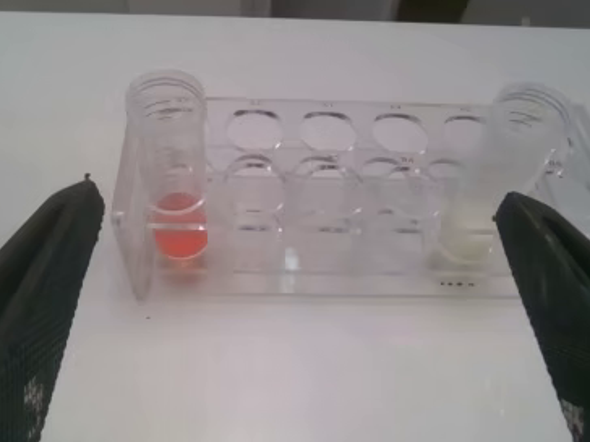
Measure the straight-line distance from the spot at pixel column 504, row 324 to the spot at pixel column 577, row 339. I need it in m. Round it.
0.20
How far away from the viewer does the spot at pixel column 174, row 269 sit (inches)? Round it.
11
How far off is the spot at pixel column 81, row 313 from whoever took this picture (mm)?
262
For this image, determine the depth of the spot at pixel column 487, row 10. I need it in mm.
1438
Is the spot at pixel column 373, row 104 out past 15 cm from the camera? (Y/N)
Y
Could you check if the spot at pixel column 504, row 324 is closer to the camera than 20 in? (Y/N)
Y
